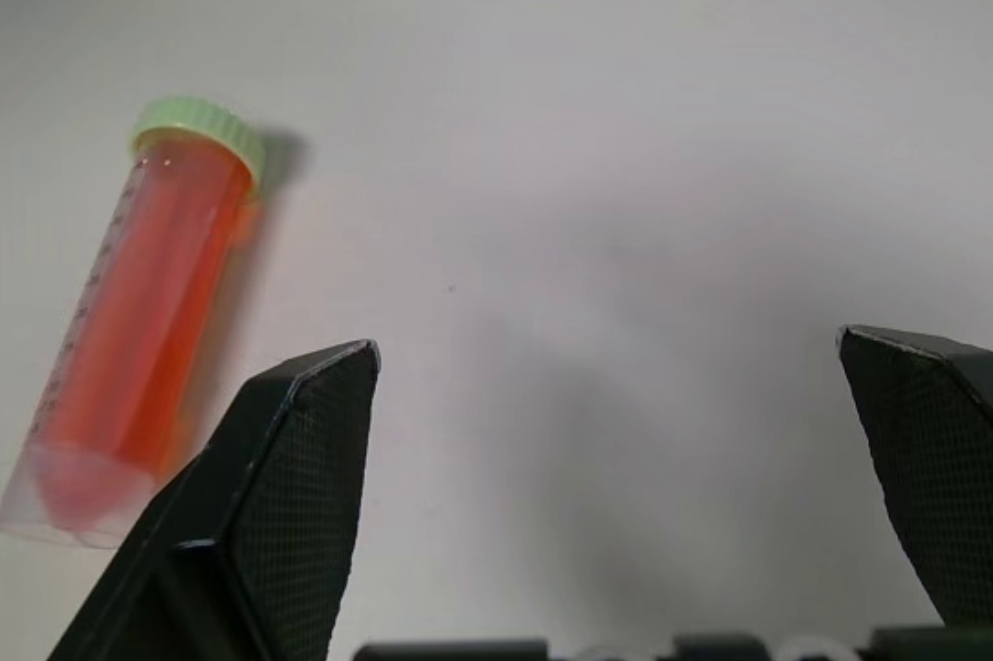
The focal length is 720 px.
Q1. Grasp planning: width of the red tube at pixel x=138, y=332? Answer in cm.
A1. 2.9 cm

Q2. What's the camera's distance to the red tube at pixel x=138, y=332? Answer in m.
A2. 0.166 m

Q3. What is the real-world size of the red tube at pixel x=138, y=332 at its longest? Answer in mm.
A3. 115 mm

